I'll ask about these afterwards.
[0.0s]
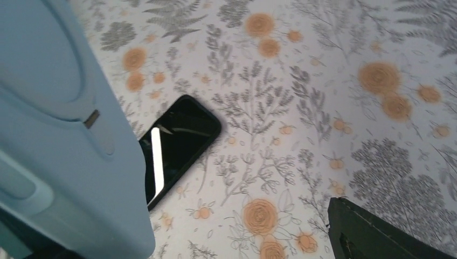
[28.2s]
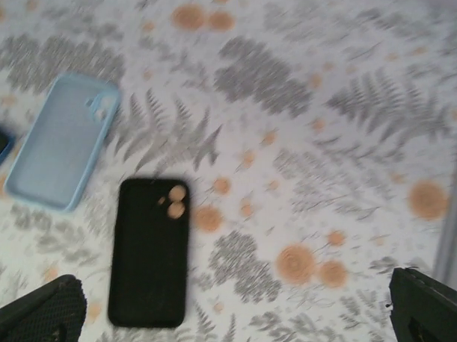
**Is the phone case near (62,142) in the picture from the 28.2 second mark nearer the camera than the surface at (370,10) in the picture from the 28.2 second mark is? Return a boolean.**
true

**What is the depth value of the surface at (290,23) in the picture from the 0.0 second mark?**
around 12.7 in

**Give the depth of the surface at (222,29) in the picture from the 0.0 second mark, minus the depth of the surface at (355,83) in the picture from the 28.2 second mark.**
-2.2 in

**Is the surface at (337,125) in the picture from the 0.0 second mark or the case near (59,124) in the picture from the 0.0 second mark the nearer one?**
the case near (59,124) in the picture from the 0.0 second mark

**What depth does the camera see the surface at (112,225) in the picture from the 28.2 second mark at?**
around 13.3 in

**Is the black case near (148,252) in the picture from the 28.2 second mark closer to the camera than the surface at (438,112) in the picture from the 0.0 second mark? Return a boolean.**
false

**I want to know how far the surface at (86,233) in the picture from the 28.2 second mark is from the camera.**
around 13.2 in

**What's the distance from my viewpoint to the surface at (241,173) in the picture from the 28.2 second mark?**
around 14.2 in

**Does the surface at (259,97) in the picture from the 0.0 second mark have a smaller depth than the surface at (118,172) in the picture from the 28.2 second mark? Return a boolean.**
true

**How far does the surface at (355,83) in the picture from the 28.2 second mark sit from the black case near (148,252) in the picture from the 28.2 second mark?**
around 12.4 in

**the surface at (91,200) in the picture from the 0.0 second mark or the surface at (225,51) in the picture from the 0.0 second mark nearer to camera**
the surface at (91,200) in the picture from the 0.0 second mark

